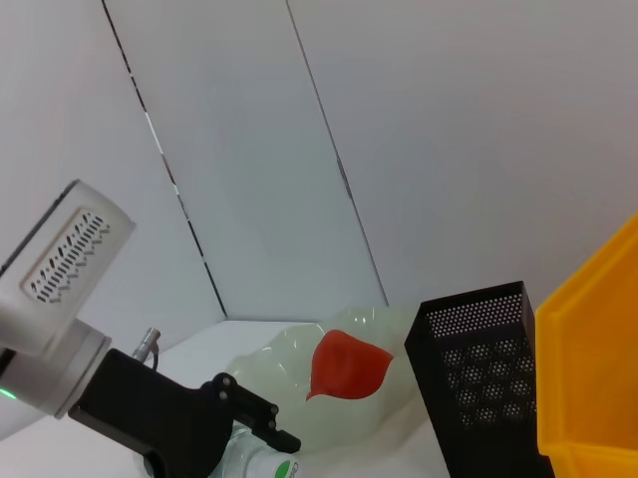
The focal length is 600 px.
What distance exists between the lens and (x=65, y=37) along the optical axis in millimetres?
890

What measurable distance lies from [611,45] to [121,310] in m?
0.751

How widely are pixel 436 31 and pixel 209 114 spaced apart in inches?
15.59

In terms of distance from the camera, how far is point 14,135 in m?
0.842

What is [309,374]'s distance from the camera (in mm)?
613

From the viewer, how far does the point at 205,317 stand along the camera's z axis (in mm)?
1008

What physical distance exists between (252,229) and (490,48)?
460 millimetres

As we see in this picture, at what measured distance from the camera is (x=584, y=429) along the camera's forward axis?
0.310 metres

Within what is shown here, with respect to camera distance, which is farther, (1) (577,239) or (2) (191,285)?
(2) (191,285)

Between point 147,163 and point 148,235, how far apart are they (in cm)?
11.4

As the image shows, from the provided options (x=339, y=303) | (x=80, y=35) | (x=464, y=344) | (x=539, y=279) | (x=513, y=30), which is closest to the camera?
(x=464, y=344)

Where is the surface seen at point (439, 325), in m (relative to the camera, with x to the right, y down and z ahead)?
(0.080, 0.060, 0.425)

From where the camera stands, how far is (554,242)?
526 millimetres

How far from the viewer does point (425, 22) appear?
53.7cm

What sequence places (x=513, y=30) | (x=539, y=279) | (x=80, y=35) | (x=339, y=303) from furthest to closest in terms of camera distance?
(x=80, y=35) → (x=339, y=303) → (x=539, y=279) → (x=513, y=30)

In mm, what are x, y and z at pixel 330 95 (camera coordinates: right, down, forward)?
(5, -157, 654)

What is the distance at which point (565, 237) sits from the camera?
1.693 feet

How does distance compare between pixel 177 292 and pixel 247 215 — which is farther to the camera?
pixel 177 292

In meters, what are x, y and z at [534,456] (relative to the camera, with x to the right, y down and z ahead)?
(0.122, 0.127, 0.357)

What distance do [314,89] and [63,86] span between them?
0.431 m

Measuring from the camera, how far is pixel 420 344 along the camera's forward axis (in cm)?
35.8

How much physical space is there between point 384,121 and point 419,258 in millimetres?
150

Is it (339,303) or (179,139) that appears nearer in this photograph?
(339,303)
